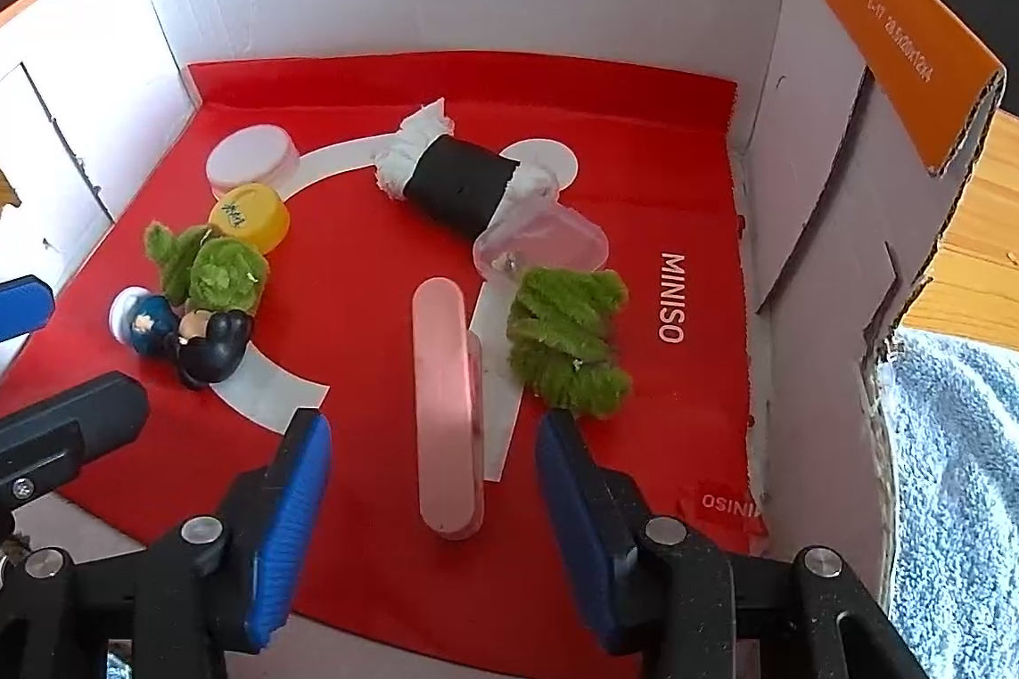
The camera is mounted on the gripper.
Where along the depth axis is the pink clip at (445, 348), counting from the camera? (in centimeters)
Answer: 13 cm from the camera.
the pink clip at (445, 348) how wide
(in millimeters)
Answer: 14 mm, roughly.
